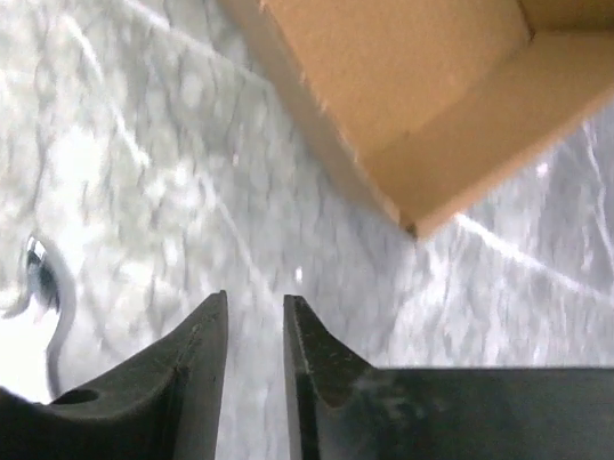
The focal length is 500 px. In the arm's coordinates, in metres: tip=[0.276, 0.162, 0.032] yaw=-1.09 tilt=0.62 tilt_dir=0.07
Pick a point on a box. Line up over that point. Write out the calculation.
Box: at (438, 72)
Spot straight below the gripper: (236, 276)
Offset right in the image ≈ 0.071 m
Offset up in the image ≈ 0.069 m
Image right, in the arm's axes = (cos(yaw), sin(yaw)) = (cos(-1.09), sin(-1.09)) = (0.462, -0.887)
Image up, in the arm's axes = (-sin(yaw), cos(yaw)) = (0.887, 0.462)
Move = offset right * image right + offset up * image up = 0.071 * (0.462, -0.887) + 0.069 * (0.887, 0.462) = (0.094, -0.031) m
Goal = tip + move = (0.276, 0.162) + (0.094, -0.031) = (0.370, 0.131) m
Length of the move = sqrt(0.094^2 + (-0.031)^2) = 0.099 m
Lined up before moving (within 0.02 m)? 0.099 >= 0.02, so no
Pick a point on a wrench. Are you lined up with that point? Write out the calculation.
Wrench: at (1, 343)
Spot straight below the gripper: (236, 276)
Offset right in the image ≈ -0.076 m
Offset up in the image ≈ -0.012 m
Image right, in the arm's axes = (cos(yaw), sin(yaw)) = (cos(-1.09), sin(-1.09)) = (0.462, -0.887)
Image up, in the arm's axes = (-sin(yaw), cos(yaw)) = (0.887, 0.462)
Move = offset right * image right + offset up * image up = -0.076 * (0.462, -0.887) + (-0.012) * (0.887, 0.462) = (-0.046, 0.062) m
Goal = tip + move = (0.276, 0.162) + (-0.046, 0.062) = (0.230, 0.224) m
Length of the move = sqrt((-0.046)^2 + 0.062^2) = 0.077 m
Lined up (within 0.02 m)? 0.077 >= 0.02, so no
